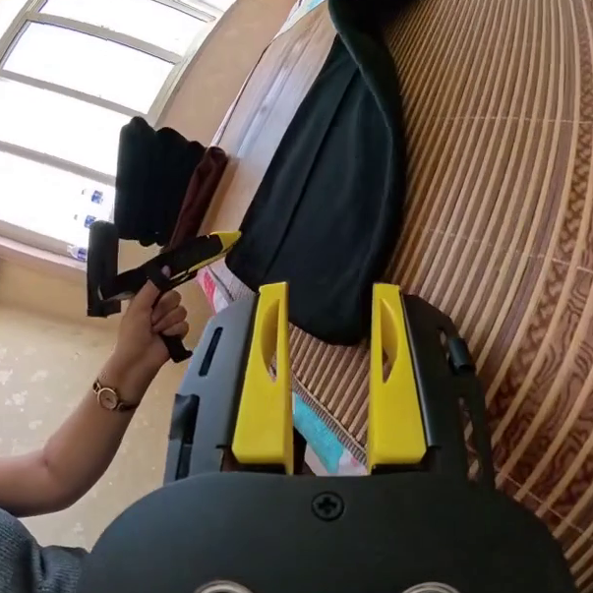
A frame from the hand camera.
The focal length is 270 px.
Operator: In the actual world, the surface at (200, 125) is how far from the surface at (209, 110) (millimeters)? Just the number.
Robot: 99
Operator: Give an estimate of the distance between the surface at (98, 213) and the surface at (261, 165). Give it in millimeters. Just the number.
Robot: 1469
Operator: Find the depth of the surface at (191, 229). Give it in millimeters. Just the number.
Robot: 686
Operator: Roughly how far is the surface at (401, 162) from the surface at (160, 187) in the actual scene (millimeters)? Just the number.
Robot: 655
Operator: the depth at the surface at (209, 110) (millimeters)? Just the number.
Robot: 1267
